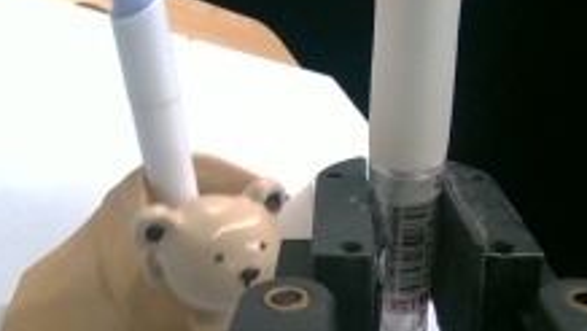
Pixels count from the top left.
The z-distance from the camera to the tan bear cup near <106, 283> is 14.9 centimeters.
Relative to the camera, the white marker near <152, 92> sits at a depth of 14.4 centimeters.
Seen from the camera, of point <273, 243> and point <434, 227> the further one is point <273, 243>.
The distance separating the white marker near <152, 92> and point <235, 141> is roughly 23.4 centimeters.
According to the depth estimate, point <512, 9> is 112.8 centimeters from the camera.
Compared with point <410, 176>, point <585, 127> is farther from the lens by 97.0 centimeters.
